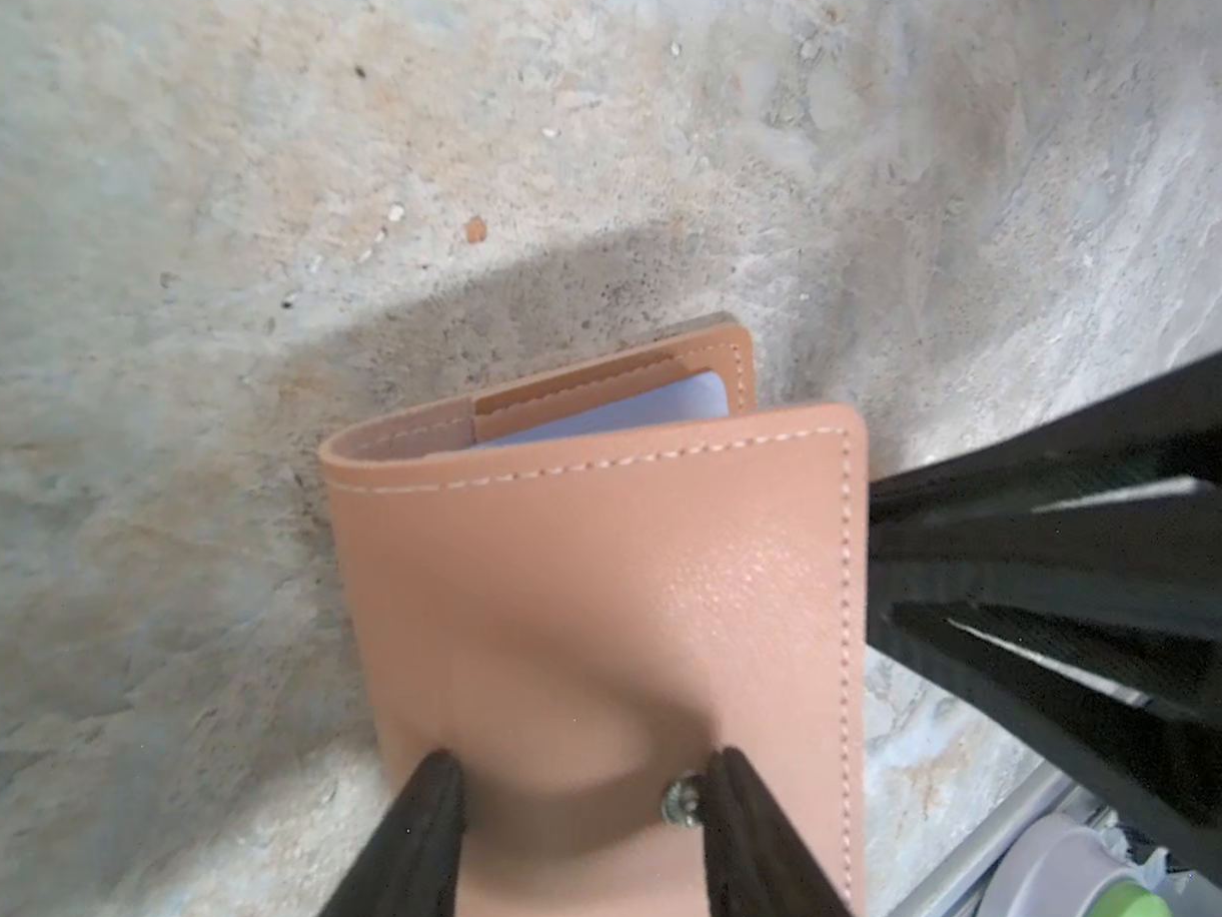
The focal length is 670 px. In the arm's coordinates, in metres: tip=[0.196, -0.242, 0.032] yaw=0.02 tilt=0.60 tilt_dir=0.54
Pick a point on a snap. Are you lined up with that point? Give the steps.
Snap: pixel (680, 800)
Going straight down, the gripper lands at: (575, 788)
Gap right in the image ≈ 0.011 m
Gap up in the image ≈ 0.000 m
Image right, in the arm's axes = (cos(yaw), sin(yaw)) = (cos(0.02), sin(0.02)) = (1.000, 0.020)
Image up, in the arm's axes = (-sin(yaw), cos(yaw)) = (-0.020, 1.000)
Move = gap right × image right + gap up × image up = 0.011 × (1.000, 0.020) + 0.000 × (-0.020, 1.000) = (0.011, 0.000) m
Target = tip + move = (0.196, -0.242) + (0.011, 0.000) = (0.207, -0.242) m
Length of the move = √(0.011² + 0.000²) = 0.011 m
Lined up (within 0.02 m)? 0.011 < 0.02, so yes
